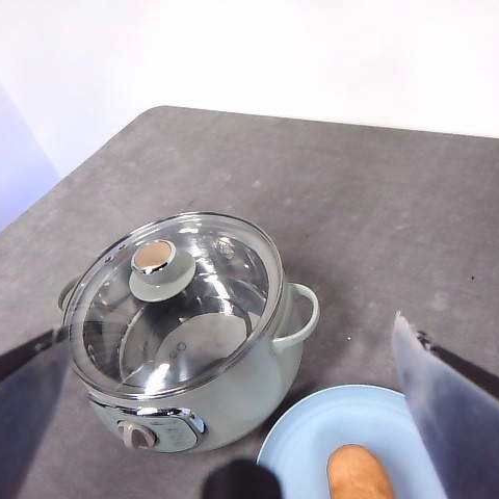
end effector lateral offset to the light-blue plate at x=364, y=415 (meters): right: 0.132
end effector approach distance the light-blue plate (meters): 0.270
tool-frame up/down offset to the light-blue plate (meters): down: 0.260
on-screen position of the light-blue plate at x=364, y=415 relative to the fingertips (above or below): below
